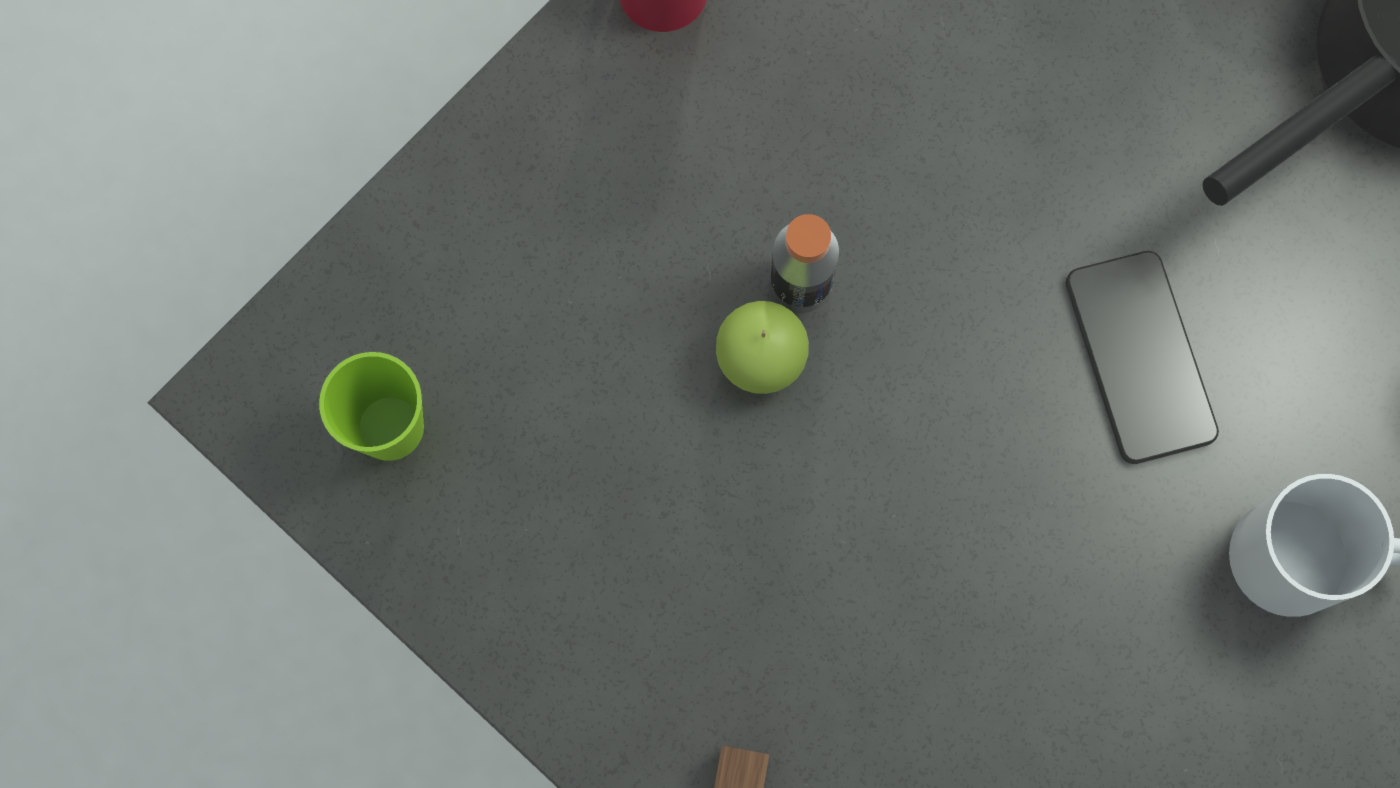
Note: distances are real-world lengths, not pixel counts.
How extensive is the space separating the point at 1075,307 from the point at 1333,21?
28.0cm

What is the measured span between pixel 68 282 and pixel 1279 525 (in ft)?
4.744

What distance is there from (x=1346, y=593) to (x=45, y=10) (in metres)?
1.687

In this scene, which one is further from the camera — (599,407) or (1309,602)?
(599,407)

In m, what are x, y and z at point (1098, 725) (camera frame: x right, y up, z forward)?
(0.271, -0.225, 1.267)

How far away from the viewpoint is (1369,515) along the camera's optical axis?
1232mm

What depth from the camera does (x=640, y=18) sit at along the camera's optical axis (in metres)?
1.377

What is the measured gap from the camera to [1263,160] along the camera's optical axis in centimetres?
123.8

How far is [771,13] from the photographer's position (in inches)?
54.84

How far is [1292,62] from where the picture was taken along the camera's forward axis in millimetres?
1381

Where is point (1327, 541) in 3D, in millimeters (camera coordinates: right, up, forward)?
(435, -102, 1292)

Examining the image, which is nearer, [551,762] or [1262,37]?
[551,762]

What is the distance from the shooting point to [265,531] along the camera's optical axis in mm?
2092

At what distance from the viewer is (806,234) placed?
1239 mm

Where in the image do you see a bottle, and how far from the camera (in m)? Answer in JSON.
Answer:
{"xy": [804, 264], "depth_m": 1.251}

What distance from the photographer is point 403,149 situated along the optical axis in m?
1.368

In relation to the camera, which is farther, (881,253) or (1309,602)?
(881,253)

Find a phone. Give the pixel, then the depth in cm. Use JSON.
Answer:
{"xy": [1141, 357], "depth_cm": 132.0}

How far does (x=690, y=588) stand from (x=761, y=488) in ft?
0.283
